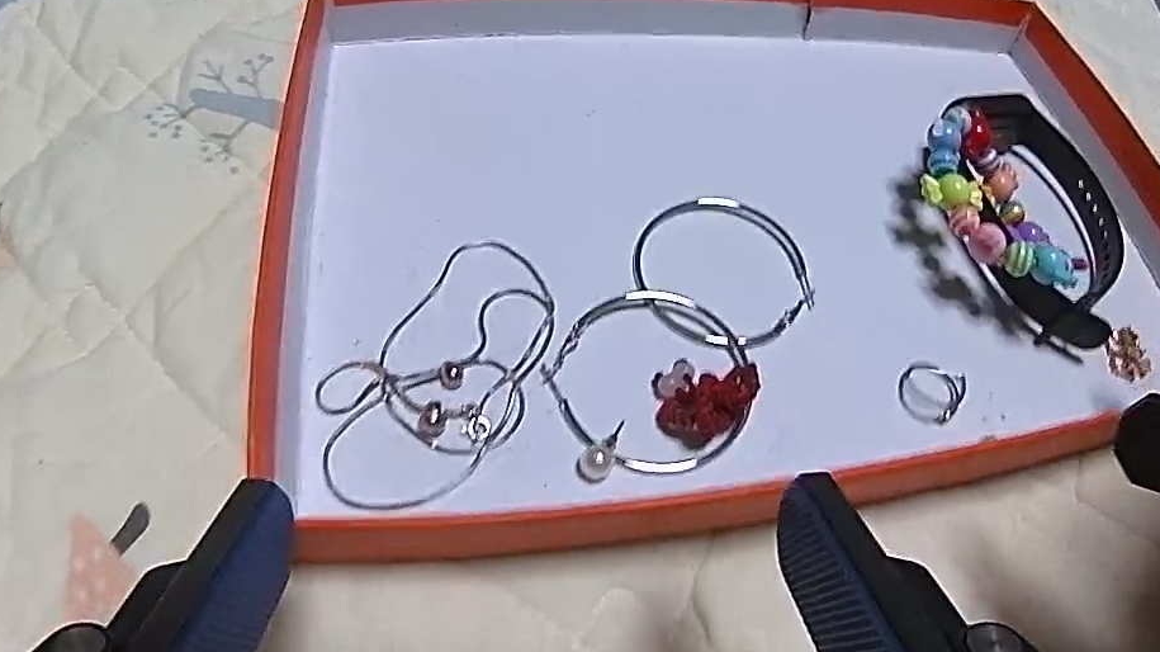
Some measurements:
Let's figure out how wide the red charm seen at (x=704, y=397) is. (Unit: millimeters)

23 millimeters.

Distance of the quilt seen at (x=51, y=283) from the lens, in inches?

7.7 inches.

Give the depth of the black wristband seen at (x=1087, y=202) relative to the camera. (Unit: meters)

0.229 meters.

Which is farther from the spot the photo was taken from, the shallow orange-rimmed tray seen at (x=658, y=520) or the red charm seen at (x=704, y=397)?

The red charm.

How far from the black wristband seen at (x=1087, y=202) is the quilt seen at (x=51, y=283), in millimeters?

341 millimeters.

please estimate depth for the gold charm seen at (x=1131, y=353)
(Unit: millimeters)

200 millimeters.

